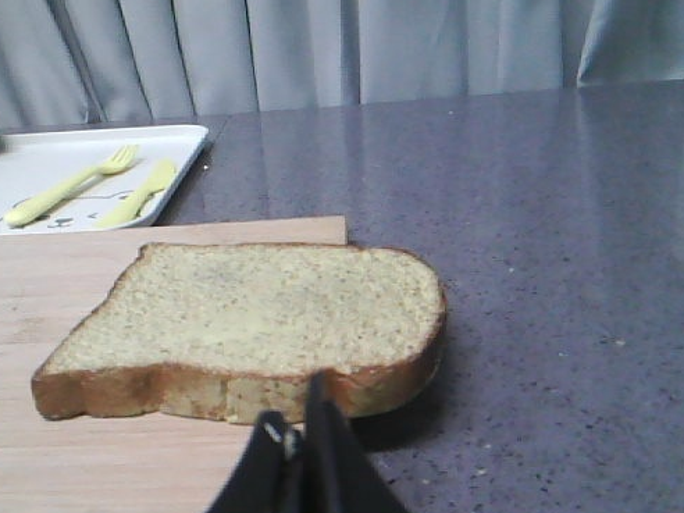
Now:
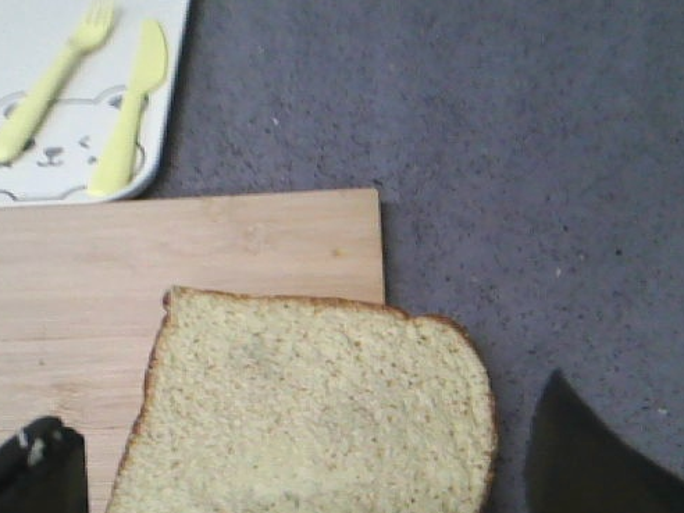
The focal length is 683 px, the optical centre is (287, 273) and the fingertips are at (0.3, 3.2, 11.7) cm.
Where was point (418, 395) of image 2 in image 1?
[370, 285]
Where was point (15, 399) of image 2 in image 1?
out of view
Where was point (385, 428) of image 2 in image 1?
[337, 302]
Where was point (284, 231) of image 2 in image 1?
[258, 237]
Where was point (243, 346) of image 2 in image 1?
[209, 268]
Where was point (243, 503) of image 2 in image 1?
[190, 344]
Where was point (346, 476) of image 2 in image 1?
[296, 326]
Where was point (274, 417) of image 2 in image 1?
[230, 300]
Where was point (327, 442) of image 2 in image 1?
[279, 310]
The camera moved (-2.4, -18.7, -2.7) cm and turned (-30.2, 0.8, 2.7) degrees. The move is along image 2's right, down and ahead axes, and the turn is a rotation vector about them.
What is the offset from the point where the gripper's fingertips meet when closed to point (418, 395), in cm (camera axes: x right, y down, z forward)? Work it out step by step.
Same point in image 1: (370, 285)
Lens distortion: small
With the camera's turn undone = (370, 285) rotated by (30.2, -0.8, -2.7) degrees = (363, -113)
Shift in y = -113 - 395 = -508 px
Pixels from centre = -113 - 273 = -386 px
Depth = (focal length · move down - pixels from centre · move ahead) / shift = (683 · (-18.7) - (-386) · (-2.7)) / (-508) = (-12772.1 - 1042.2) / (-508) = -13814.3 / (-508) = 27.2 cm
Right of the camera = (x - centre x) · depth / focal length = (418 - 287) · 27.2 / 683 = 5.2 cm
Down from the camera = (y - centre y) · depth / focal length = (395 - 273) · 27.2 / 683 = 4.9 cm
Offset = (right, down, depth) - fingertips = (5.2, 4.9, 27.2) - (0.3, 3.2, 11.7) = (4.9, 1.7, 15.5) cm
Would the fingertips close on that exact spot? no
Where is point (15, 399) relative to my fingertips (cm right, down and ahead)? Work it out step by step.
Same point in image 1: out of view, so can't triangulate
Estimated depth ≈ 30.9 cm
Right of the camera = (x - centre x) · depth / focal length = (15 - 287) · 30.9 / 683 = -12.3 cm
Down from the camera = (y - centre y) · depth / focal length = (399 - 273) · 30.9 / 683 = 5.7 cm
Offset = (right, down, depth) - fingertips = (-12.3, 5.7, 30.9) - (0.3, 3.2, 11.7) = (-12.6, 2.5, 19.2) cm
Would the fingertips close on that exact spot? no
